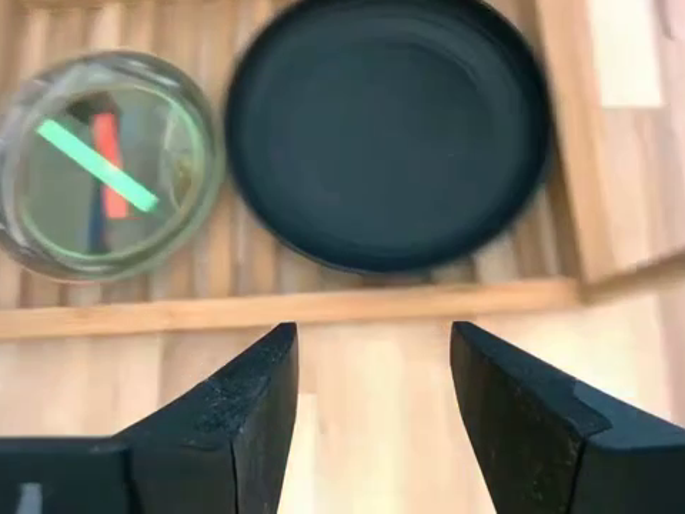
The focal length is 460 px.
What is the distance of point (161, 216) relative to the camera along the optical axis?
0.287 meters

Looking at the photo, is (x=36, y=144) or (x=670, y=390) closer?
(x=670, y=390)

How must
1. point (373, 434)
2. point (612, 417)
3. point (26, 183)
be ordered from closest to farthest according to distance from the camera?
point (612, 417), point (373, 434), point (26, 183)

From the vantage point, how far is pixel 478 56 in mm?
295

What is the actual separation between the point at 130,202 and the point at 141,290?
0.057 m

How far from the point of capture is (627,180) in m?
0.294

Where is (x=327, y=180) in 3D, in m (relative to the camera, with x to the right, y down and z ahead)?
(-0.009, -0.047, 0.284)

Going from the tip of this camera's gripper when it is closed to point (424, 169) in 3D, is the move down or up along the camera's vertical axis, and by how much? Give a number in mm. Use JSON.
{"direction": "up", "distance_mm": 73}

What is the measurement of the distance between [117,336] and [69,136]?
13.6 cm

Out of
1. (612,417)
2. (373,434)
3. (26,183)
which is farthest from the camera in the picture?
(26,183)

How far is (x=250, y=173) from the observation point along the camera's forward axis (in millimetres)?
277

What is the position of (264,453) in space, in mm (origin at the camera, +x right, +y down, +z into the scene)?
(-12, 31, 72)

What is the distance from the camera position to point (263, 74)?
0.961 feet

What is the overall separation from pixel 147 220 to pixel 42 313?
0.080 metres

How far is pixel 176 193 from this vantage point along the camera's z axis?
0.290 meters

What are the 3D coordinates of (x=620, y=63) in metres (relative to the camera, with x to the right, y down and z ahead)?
(0.188, -0.131, 0.314)

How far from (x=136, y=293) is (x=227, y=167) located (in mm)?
97

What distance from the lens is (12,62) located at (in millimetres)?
317

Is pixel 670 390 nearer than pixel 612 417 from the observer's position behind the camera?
No

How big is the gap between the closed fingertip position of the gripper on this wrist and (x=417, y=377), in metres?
0.170

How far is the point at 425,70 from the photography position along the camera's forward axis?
29.9 centimetres

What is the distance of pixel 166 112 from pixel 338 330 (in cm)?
18.3

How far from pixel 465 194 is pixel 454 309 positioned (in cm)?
6.9

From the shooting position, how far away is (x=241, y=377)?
7.5cm

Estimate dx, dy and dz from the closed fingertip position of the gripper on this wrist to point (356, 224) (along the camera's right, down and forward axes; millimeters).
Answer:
(-1, -38, 165)

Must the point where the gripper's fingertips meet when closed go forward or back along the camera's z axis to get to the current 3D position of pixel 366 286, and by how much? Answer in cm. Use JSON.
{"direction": "forward", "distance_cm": 17.0}
